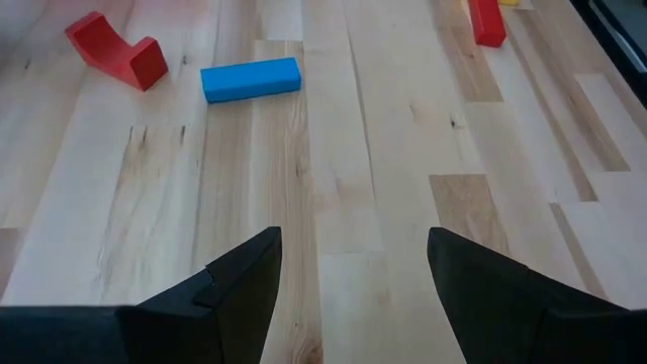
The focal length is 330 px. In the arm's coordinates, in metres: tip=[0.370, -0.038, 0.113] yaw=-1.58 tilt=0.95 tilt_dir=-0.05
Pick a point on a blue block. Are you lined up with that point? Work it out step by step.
Blue block: pixel (250, 79)
Going straight down, the gripper lands at: (334, 314)
Gap right in the picture ≈ -0.067 m
Gap up in the picture ≈ 0.166 m
Picture right, in the arm's axes = (cos(yaw), sin(yaw)) = (cos(-1.58), sin(-1.58)) = (-0.009, -1.000)
Picture up, in the arm's axes = (-sin(yaw), cos(yaw)) = (1.000, -0.009)
Move = gap right × picture right + gap up × picture up = -0.067 × (-0.009, -1.000) + 0.166 × (1.000, -0.009) = (0.167, 0.066) m
Goal = tip + move = (0.370, -0.038) + (0.167, 0.066) = (0.537, 0.028) m
Length of the move = √(0.167² + 0.066²) = 0.180 m
Lined up (within 0.02 m)? 0.180 ≥ 0.02, so no
